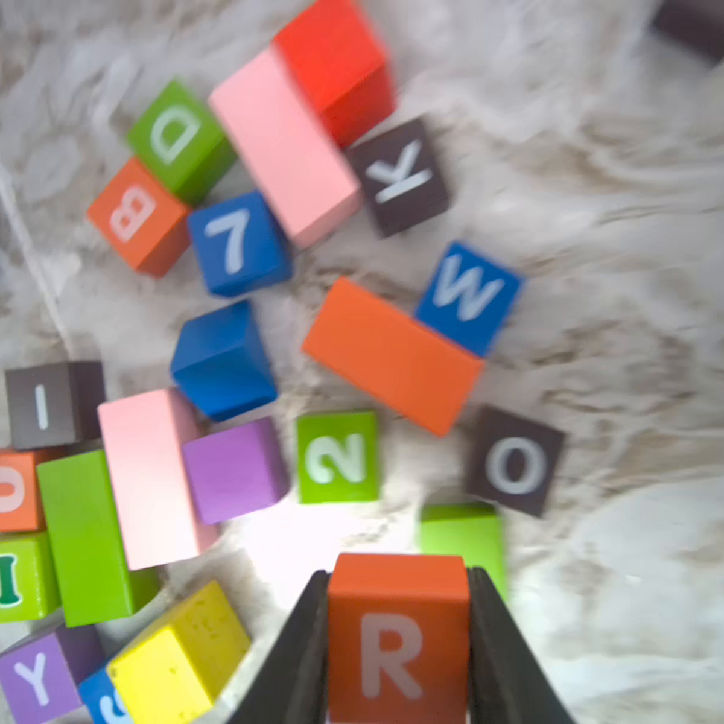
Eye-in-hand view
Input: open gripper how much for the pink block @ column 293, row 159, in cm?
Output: 3.0 centimeters
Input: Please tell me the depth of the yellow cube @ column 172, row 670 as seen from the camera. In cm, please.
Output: 13.5 centimeters
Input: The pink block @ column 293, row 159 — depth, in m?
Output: 0.146 meters
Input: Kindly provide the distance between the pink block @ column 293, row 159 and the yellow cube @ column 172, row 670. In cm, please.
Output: 16.7 centimeters
